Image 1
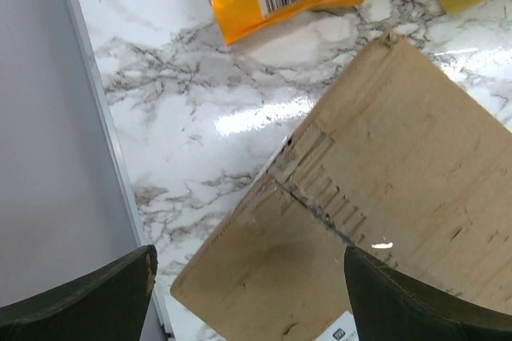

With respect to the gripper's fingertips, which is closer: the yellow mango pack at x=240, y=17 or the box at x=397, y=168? the box
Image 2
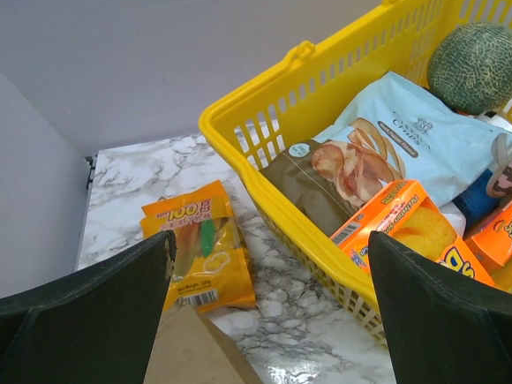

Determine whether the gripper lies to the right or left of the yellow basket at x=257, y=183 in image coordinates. right
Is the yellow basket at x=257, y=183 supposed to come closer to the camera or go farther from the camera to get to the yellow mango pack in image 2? farther
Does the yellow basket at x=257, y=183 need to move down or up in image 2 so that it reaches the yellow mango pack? down
